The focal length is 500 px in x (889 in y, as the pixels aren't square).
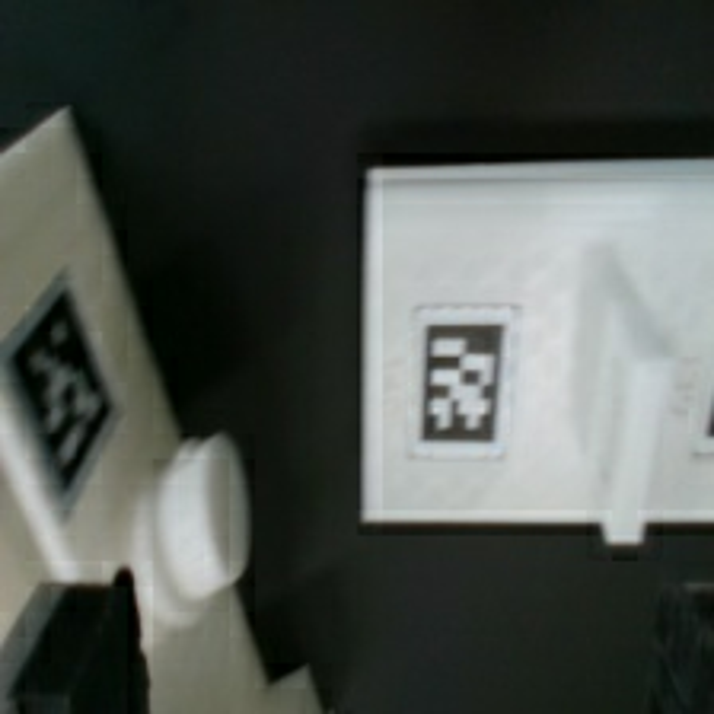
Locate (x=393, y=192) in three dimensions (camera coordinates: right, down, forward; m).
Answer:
(0.008, -0.022, 0.121)

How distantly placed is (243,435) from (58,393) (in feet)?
0.168

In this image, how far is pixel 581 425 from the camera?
131 mm

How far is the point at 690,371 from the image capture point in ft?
0.412

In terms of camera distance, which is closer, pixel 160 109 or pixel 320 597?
pixel 160 109

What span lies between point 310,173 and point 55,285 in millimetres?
61

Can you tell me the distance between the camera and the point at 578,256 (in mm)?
121

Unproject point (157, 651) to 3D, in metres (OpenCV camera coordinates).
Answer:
(-0.051, 0.042, 0.126)

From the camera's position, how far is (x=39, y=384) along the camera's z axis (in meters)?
0.107

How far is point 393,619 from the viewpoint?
168 mm

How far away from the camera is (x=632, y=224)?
0.118m

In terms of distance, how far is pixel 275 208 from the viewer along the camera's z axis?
133 mm

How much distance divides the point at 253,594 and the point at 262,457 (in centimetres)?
3.1

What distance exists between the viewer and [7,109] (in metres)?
0.128

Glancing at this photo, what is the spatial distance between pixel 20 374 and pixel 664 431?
0.150 meters

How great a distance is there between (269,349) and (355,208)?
3.4 cm

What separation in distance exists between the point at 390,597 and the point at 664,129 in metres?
0.109

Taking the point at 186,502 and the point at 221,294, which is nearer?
the point at 186,502

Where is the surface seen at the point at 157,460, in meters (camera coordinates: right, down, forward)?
(-0.057, 0.017, 0.140)

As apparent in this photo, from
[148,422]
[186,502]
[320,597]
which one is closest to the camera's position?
[186,502]

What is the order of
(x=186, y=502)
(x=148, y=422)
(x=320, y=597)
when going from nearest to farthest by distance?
(x=186, y=502), (x=148, y=422), (x=320, y=597)

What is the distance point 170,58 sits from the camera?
0.407 ft
